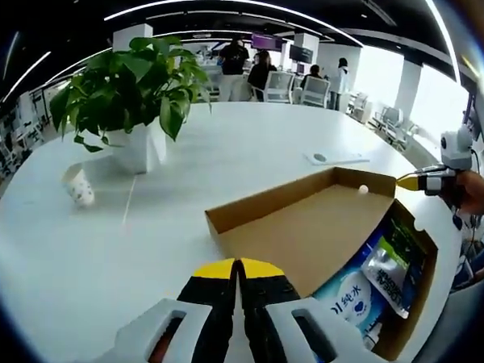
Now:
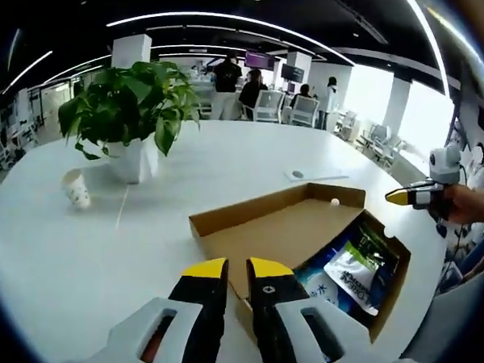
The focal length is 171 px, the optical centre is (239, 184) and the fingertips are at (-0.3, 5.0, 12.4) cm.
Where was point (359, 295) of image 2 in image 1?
[393, 296]
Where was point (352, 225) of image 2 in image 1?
[385, 217]
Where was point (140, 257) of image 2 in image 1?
[151, 258]
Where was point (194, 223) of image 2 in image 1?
[211, 218]
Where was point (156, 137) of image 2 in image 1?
[162, 120]
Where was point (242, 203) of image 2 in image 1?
[266, 193]
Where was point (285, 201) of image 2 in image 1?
[313, 187]
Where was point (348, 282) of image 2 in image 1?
[383, 283]
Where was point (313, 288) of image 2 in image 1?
[347, 290]
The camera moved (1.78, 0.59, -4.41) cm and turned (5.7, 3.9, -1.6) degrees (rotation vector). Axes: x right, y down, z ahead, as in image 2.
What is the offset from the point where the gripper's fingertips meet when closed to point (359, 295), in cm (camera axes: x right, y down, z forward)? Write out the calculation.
Match in image 1: (393, 296)
Lens distortion: too large to triangulate
Depth ≈ 15.1 cm
Right of the camera ≈ 16.4 cm
Down from the camera ≈ 15.1 cm
Offset = (right, down, depth) − fingertips = (16.4, 15.1, 15.1) − (-0.3, 5.0, 12.4) = (16.7, 10.1, 2.7) cm
If I closed now, would that point be between the fingertips? no
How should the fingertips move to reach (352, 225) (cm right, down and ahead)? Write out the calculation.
Match in image 1: (385, 217)
Lens distortion: too large to triangulate
Depth ≈ 26.1 cm
Right of the camera ≈ 21.0 cm
Down from the camera ≈ 7.6 cm
Offset = (right, down, depth) − fingertips = (21.0, 7.6, 26.1) − (-0.3, 5.0, 12.4) = (21.3, 2.6, 13.7) cm
If I closed now, would that point be between the fingertips? no
